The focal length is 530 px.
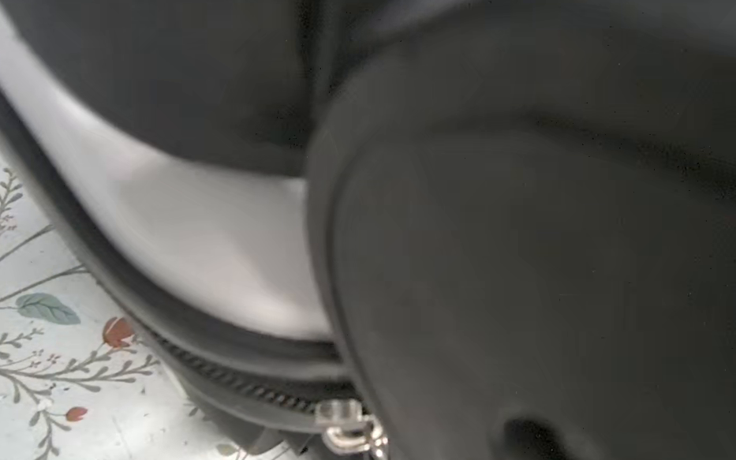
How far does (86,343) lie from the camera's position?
0.637 feet

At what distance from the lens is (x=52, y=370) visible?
18.7cm

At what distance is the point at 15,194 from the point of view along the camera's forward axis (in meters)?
0.22

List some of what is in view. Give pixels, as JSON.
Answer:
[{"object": "slider", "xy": [347, 428]}, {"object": "wheel", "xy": [693, 360]}]

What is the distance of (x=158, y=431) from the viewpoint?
0.18 m

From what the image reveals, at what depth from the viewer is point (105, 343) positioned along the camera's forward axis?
0.20 metres

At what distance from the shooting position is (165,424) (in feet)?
0.60

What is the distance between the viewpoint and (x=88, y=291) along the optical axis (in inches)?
8.08

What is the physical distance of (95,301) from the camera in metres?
0.20
